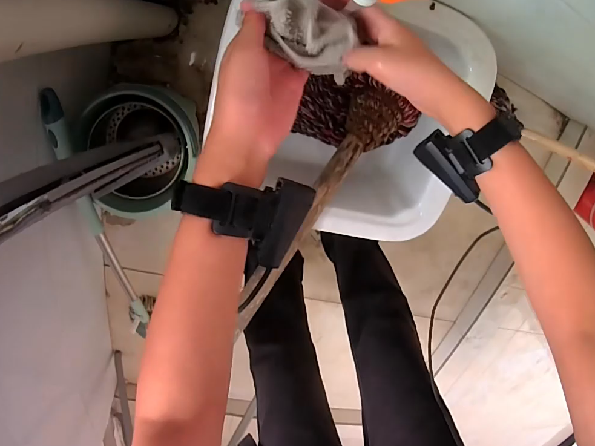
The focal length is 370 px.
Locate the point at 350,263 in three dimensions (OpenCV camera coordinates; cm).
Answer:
(10.5, 8.0, 74.0)

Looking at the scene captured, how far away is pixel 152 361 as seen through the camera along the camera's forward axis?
9.26 inches

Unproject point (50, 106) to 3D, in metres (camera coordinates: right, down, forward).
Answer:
(-0.380, -0.202, 0.470)

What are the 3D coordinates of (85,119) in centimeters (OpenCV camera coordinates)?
(-37.2, -20.1, 57.1)

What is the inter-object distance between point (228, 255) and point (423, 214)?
351 millimetres

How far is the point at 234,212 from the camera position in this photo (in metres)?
0.248

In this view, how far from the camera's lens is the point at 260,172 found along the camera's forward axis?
27.1cm

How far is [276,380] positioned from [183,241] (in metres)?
0.370

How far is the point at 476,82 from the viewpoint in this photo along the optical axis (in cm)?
43.3

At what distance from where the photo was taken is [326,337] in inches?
44.28

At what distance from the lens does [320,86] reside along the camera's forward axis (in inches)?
20.62

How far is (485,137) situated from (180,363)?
27.2 centimetres

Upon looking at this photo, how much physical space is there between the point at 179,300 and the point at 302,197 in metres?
0.125

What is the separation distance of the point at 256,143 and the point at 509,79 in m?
0.813

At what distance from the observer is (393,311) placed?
53.0 centimetres

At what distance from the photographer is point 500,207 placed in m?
0.261

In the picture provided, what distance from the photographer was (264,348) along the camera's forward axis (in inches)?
23.42
